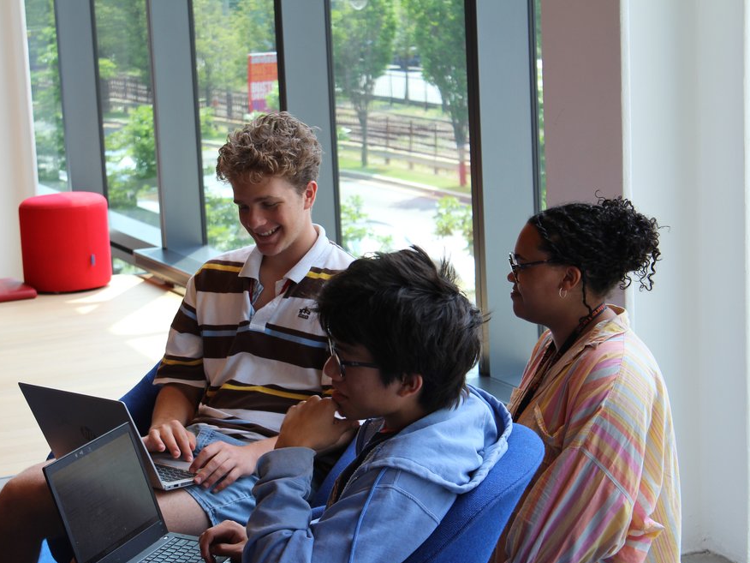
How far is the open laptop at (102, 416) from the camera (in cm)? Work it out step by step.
Opposite edges: (19, 383), (193, 483)
True span ≈ 44.5 cm
Apparent span = sqrt((193 - 19)^2 + (483 - 383)^2) = 201 px
Focal length ≈ 1010 px
Distance = focal length * true span / apparent span = 1010 * 44.5 / 201 = 223.6 cm
